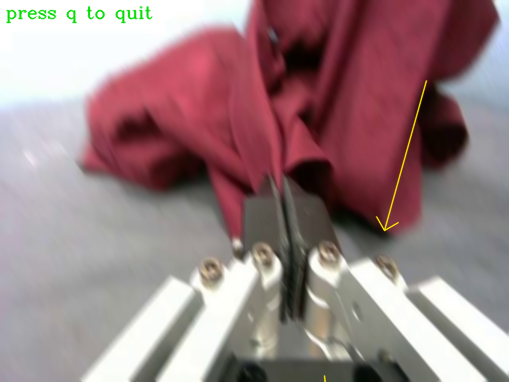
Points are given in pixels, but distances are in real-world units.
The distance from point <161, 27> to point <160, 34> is 10mm.
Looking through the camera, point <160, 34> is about 512mm away.
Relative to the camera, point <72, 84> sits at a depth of 461mm.
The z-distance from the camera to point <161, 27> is 509mm.
